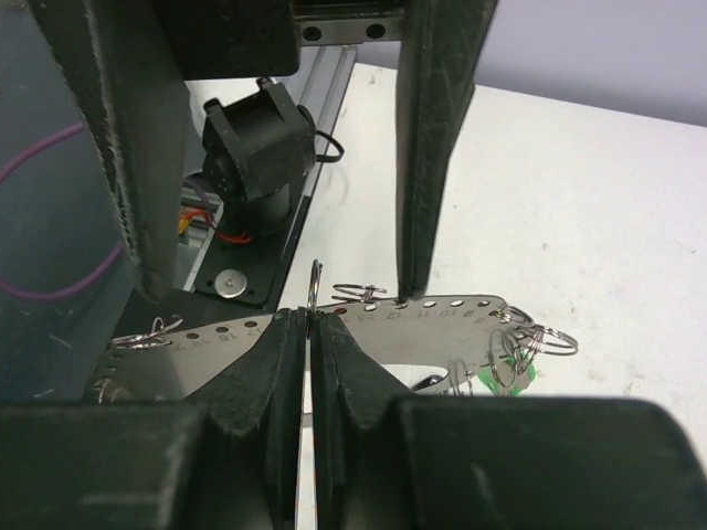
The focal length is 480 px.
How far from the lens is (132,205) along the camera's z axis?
0.359ft

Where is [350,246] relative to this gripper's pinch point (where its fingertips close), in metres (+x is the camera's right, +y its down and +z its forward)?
(0.011, -0.036, 0.332)

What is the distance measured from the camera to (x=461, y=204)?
0.519 m

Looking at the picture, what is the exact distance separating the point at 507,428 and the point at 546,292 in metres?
0.475

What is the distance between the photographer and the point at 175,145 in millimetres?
134

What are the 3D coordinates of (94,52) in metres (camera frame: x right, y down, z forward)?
(-0.055, -0.045, 0.097)

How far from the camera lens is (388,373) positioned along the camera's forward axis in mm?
96

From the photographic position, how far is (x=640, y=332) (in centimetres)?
46.4

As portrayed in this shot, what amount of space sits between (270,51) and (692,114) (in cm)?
66.8

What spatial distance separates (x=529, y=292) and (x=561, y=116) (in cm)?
25.8

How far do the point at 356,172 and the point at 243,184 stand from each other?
19.1cm

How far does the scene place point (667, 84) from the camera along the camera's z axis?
23.61 inches

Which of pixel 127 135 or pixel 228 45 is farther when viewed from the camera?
pixel 228 45

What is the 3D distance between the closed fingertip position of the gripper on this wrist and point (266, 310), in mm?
294

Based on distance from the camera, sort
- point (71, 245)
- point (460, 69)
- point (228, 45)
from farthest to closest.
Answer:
point (71, 245)
point (228, 45)
point (460, 69)

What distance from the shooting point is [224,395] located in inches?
3.23

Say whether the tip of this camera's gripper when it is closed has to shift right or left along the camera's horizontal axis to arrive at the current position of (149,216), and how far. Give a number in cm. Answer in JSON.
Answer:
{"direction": "left", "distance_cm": 3.6}

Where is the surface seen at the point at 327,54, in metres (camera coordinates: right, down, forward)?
(-0.034, -0.271, 0.615)

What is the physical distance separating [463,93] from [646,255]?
491 millimetres

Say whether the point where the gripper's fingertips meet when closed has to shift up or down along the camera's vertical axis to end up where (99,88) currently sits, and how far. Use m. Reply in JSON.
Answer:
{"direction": "up", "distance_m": 0.056}

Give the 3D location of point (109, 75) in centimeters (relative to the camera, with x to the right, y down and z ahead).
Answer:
(-5.3, -4.1, 9.9)

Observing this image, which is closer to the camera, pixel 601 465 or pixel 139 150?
pixel 601 465

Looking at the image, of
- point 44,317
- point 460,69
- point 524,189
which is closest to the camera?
point 460,69

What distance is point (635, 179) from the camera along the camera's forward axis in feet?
1.838

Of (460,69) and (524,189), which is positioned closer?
(460,69)

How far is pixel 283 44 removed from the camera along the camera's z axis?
14.5 cm

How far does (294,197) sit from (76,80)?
15.36 inches
